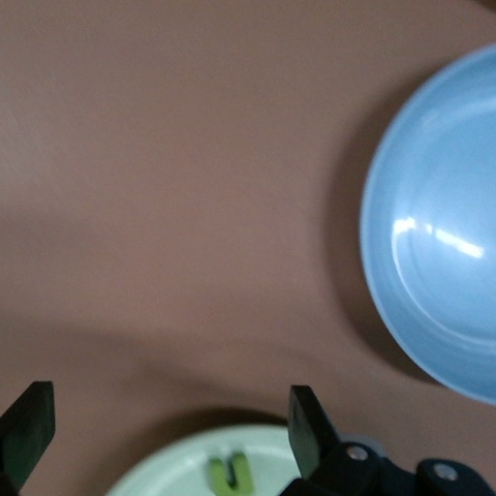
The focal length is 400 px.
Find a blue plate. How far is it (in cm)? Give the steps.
Position in the image: (443, 217)
Edge pixels: (442, 70), (442, 382)
Size in pixels = 382 - 70 = 312 px
Real size ≈ 16.9 cm
Distance from the camera = focal length × real size / size in pixels = 400 × 16.9 / 312 = 21.7 cm
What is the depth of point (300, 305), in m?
0.237
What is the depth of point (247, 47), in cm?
22.6
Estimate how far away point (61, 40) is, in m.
0.221
